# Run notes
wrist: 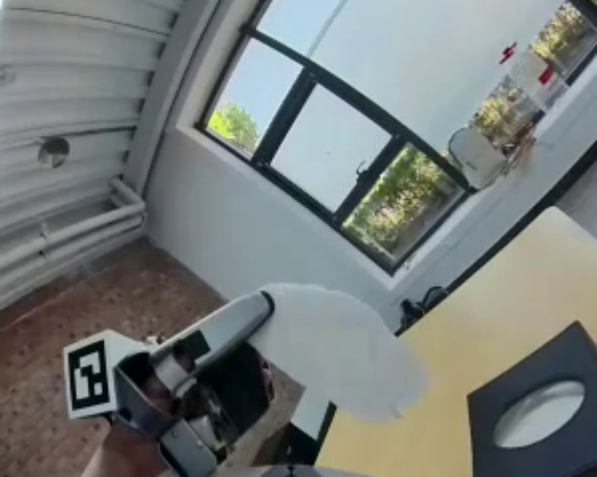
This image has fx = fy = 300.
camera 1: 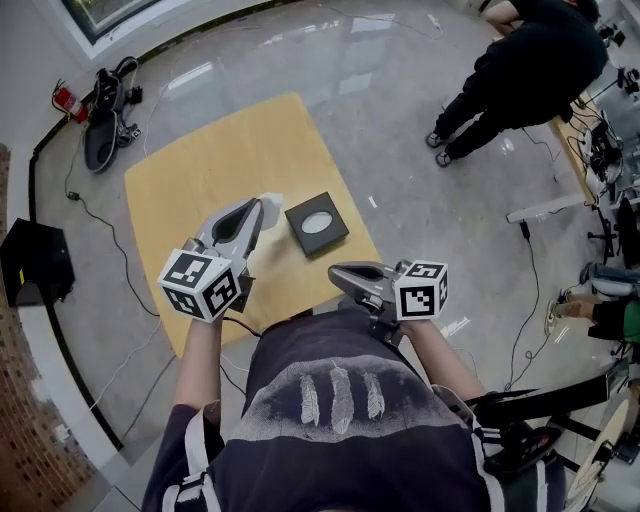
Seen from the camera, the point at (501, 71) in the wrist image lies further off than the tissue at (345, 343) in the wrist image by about 1.58 m.
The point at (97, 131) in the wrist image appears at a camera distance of 2.03 m.
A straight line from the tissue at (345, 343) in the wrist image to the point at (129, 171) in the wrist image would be 2.83 m long.
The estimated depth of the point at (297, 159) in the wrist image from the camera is 2.48 m.
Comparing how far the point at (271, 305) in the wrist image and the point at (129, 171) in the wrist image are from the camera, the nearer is the point at (271, 305) in the wrist image.
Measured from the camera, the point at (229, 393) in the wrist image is 0.23 m away.
